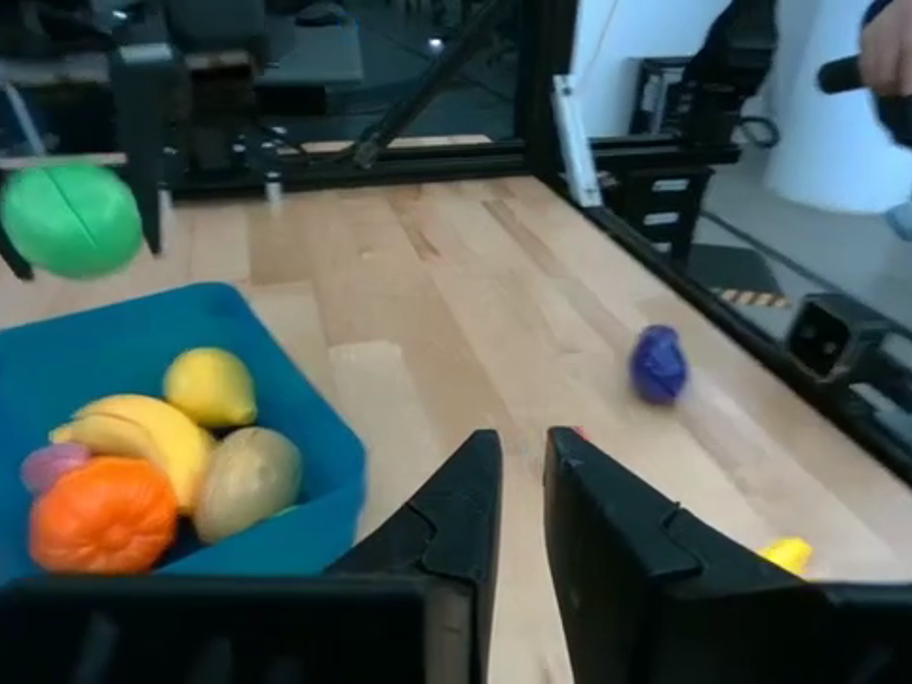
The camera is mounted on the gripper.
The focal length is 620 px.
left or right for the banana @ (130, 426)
Left
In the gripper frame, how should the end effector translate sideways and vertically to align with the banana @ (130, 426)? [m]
Left 0.169 metres; down 0.077 metres
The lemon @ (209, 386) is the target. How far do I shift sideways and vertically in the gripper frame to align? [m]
Left 0.140 metres; down 0.067 metres
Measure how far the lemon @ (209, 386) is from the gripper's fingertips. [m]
0.242 metres
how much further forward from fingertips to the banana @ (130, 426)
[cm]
16.1 centimetres
